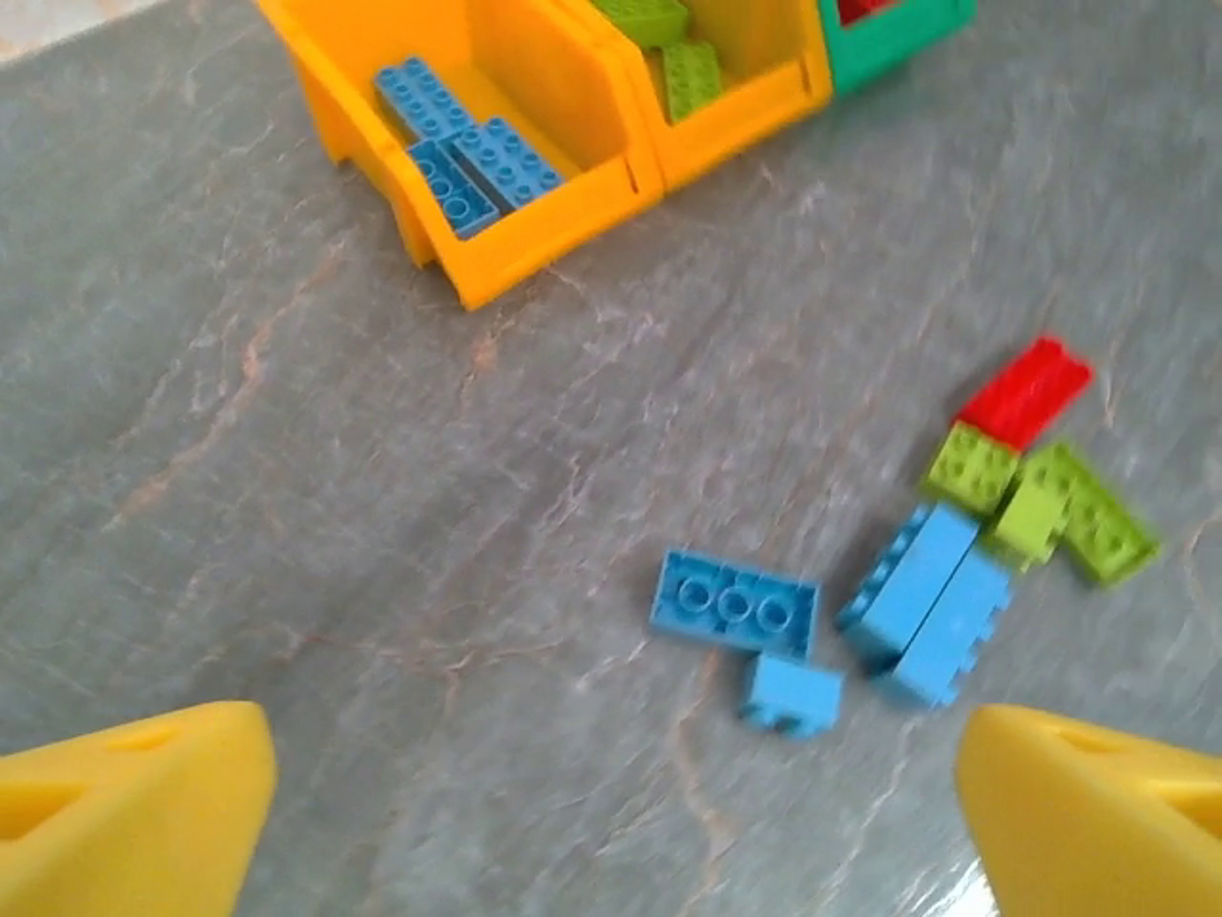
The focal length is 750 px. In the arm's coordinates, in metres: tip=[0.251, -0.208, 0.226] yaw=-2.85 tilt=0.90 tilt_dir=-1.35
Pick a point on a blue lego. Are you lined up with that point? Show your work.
Blue lego: pixel (791, 696)
Going straight down, the gripper lands at: (571, 793)
Offset right in the picture ≈ 0.081 m
Offset up in the picture ≈ 0.032 m
Picture right, in the arm's axes = (cos(yaw), sin(yaw)) = (cos(-2.85), sin(-2.85)) = (-0.958, -0.287)
Picture up, in the arm's axes = (-sin(yaw), cos(yaw)) = (0.287, -0.958)
Move = offset right × picture right + offset up × picture up = 0.081 × (-0.958, -0.287) + 0.032 × (0.287, -0.958) = (-0.068, -0.054) m
New position = tip + move = (0.251, -0.208) + (-0.068, -0.054) = (0.183, -0.262) m
Distance to move = √((-0.068)² + (-0.054)²) = 0.087 m
Lined up (within 0.02 m)? 0.087 ≥ 0.02, so no
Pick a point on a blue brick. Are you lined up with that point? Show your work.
Blue brick: pixel (711, 600)
Going straight down, the gripper lands at: (571, 793)
Offset right in the picture ≈ 0.055 m
Offset up in the picture ≈ 0.070 m
Picture right, in the arm's axes = (cos(yaw), sin(yaw)) = (cos(-2.85), sin(-2.85)) = (-0.958, -0.287)
Picture up, in the arm's axes = (-sin(yaw), cos(yaw)) = (0.287, -0.958)
Move = offset right × picture right + offset up × picture up = 0.055 × (-0.958, -0.287) + 0.070 × (0.287, -0.958) = (-0.033, -0.083) m
New position = tip + move = (0.251, -0.208) + (-0.033, -0.083) = (0.218, -0.291) m
Distance to move = √((-0.033)² + (-0.083)²) = 0.089 m
Lined up (within 0.02 m)? 0.089 ≥ 0.02, so no
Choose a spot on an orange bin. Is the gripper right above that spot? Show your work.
Orange bin: pixel (524, 62)
Going straight down, the gripper lands at: (571, 793)
Offset right in the picture ≈ -0.030 m
Offset up in the picture ≈ 0.360 m
Picture right, in the arm's axes = (cos(yaw), sin(yaw)) = (cos(-2.85), sin(-2.85)) = (-0.958, -0.287)
Picture up, in the arm's axes = (-sin(yaw), cos(yaw)) = (0.287, -0.958)
Move = offset right × picture right + offset up × picture up = -0.030 × (-0.958, -0.287) + 0.360 × (0.287, -0.958) = (0.132, -0.336) m
New position = tip + move = (0.251, -0.208) + (0.132, -0.336) = (0.383, -0.544) m
Distance to move = √(0.132² + (-0.336)²) = 0.361 m
Lined up (within 0.02 m)? 0.361 ≥ 0.02, so no
